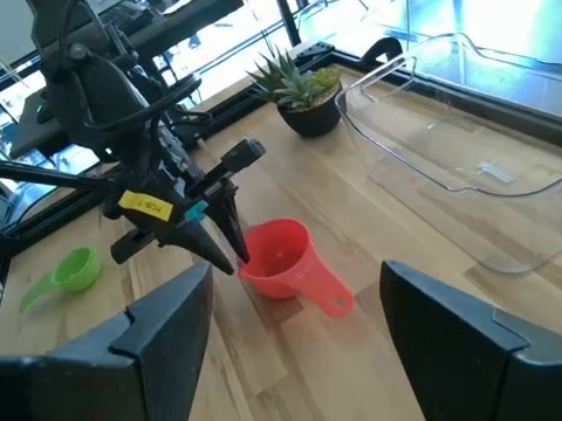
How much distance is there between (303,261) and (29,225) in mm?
620

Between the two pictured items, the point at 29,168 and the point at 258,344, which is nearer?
the point at 258,344

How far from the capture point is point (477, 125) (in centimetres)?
48.0

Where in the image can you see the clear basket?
[492, 129]

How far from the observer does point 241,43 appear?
323.8 cm

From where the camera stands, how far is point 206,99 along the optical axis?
83.7 centimetres

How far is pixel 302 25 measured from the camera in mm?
3319

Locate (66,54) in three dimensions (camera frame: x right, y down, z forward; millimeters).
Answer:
(-161, -117, 275)

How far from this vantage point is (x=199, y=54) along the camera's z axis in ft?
10.482

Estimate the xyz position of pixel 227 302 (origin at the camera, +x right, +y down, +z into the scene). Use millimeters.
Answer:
(-60, 103, 422)

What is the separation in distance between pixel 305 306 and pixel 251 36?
10.732 feet

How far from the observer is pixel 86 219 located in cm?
68.2

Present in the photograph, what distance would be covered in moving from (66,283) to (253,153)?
354 mm

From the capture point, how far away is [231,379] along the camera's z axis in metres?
0.355

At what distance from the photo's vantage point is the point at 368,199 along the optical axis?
460 mm

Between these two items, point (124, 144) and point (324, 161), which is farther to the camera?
point (324, 161)

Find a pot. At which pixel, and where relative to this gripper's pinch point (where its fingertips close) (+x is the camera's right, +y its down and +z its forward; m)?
(301, 90), offset (0.022, -0.187, 0.423)

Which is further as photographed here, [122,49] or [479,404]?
[122,49]

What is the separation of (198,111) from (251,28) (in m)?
2.760
